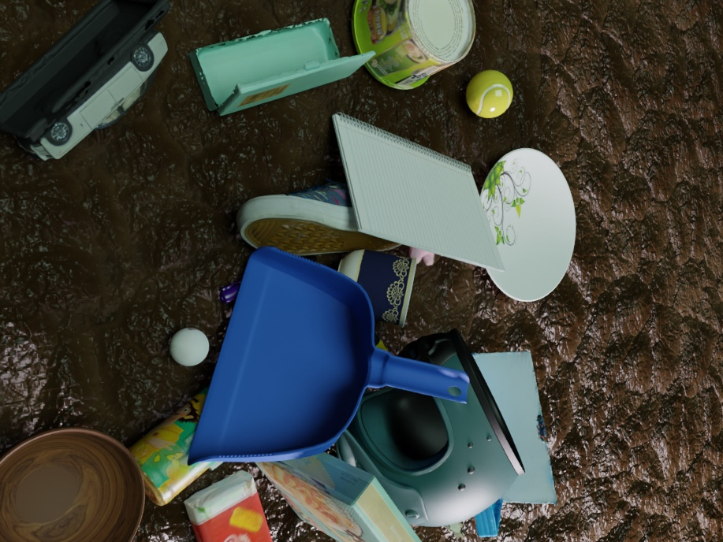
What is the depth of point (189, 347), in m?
0.738
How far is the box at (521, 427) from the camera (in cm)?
100.9
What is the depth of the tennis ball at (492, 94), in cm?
101.6
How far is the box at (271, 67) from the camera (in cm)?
79.4
